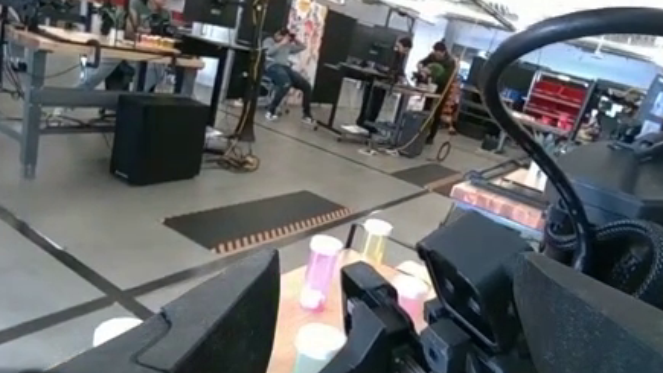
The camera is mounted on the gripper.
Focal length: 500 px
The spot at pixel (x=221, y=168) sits 13 ft from the camera.
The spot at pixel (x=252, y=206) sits 11 ft from the camera.
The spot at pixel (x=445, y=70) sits 19 ft from the camera.
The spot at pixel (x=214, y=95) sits 15 ft from the camera.
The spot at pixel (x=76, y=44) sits 10 ft from the camera.
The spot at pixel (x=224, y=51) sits 14 ft from the camera.
